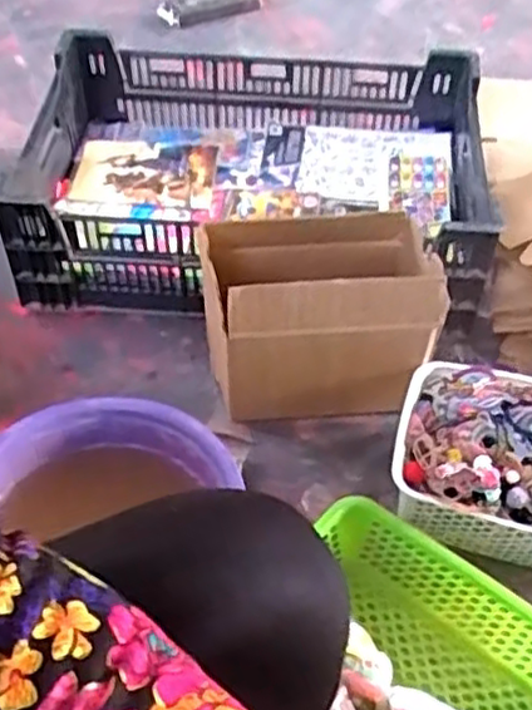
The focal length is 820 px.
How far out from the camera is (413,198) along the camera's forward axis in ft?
3.792

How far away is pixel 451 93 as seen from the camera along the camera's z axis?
1.229 m

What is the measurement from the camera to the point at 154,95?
129.4 cm

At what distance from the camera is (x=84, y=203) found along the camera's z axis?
1.191 meters

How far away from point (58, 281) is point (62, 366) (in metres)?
0.112

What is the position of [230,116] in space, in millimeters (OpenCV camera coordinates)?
(-54, -358, 1276)

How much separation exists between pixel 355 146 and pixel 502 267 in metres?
0.284

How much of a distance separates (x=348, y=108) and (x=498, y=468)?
0.665 meters

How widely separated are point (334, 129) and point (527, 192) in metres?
0.298

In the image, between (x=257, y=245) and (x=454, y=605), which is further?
(x=257, y=245)

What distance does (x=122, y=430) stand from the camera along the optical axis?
900mm

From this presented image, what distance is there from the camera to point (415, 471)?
0.847 meters

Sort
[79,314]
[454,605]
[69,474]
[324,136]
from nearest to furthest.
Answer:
[454,605] → [69,474] → [79,314] → [324,136]

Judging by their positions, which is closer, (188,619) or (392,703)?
(188,619)

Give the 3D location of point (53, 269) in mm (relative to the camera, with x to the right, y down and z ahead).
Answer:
(-273, -109, 1067)

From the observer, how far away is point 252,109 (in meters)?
1.270

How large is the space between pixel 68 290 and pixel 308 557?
793mm

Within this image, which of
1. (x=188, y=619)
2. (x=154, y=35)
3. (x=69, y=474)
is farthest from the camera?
(x=154, y=35)

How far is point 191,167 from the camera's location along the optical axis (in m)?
1.204

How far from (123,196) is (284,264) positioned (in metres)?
0.347

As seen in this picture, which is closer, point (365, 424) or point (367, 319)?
point (367, 319)

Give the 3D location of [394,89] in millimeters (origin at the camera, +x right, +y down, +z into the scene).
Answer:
(189, -387, 1245)

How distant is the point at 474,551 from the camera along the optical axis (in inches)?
33.87
